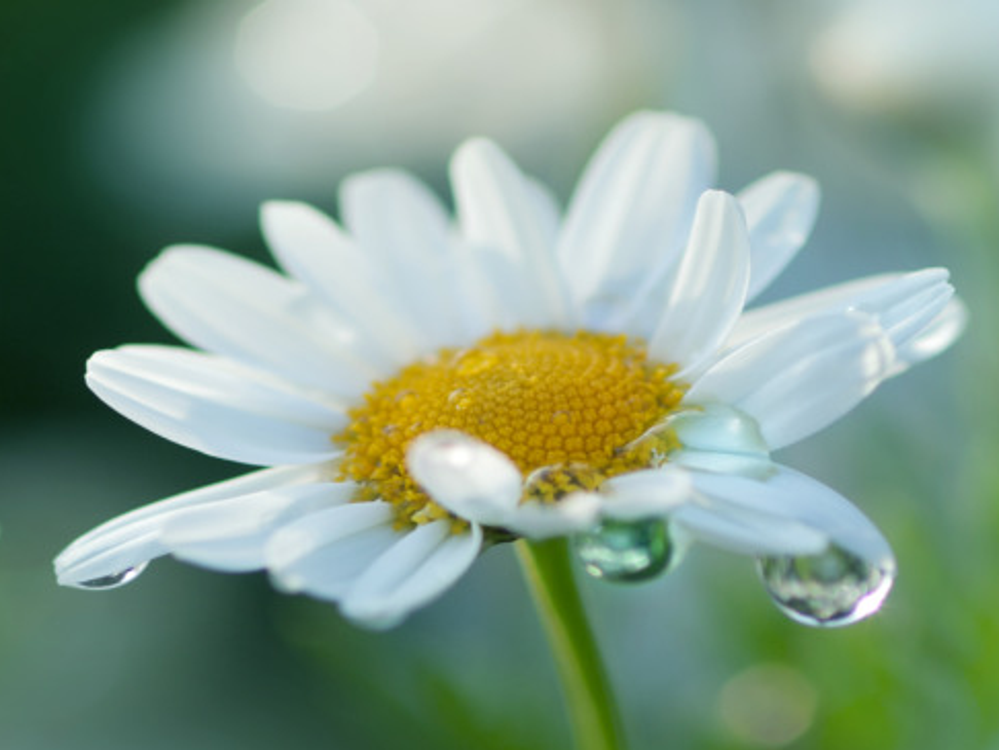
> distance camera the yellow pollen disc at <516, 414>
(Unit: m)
The yellow pollen disc at <516, 414> sits 0.094 m from the camera.
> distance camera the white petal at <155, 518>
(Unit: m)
The white petal at <155, 518> sits 0.094 m from the camera.
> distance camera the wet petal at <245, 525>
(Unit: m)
The wet petal at <245, 525> sits 0.089 m from the camera.
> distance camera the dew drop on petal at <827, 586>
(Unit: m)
The dew drop on petal at <827, 586> sits 0.087 m from the camera.
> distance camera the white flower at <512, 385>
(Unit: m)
The white flower at <512, 385> sits 0.096 m from the camera.
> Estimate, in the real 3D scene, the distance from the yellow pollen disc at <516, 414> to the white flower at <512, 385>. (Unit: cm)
From the yellow pollen disc at <516, 414> to the white flower at <512, 385> it is 0.3 cm.
